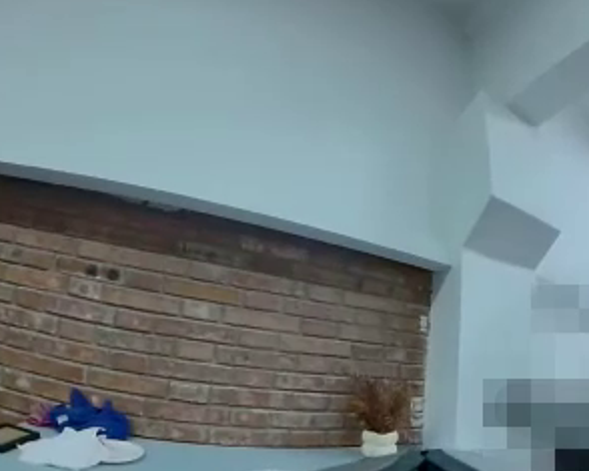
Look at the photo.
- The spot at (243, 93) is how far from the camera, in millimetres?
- 1073 millimetres
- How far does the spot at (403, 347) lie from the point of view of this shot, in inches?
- 38.7 inches
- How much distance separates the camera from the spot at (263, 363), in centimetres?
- 90.2 centimetres
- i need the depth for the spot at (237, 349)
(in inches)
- 35.7 inches
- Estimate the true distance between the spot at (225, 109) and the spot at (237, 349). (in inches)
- 29.5 inches
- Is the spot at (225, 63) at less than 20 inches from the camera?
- no
